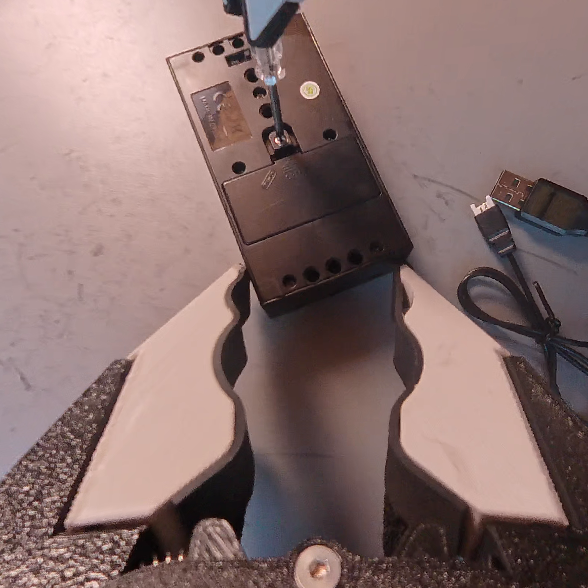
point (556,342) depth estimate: 13.9 cm.
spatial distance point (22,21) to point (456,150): 20.3 cm.
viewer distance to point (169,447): 7.4 cm.
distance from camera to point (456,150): 17.2 cm.
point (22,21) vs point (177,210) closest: Point (177,210).
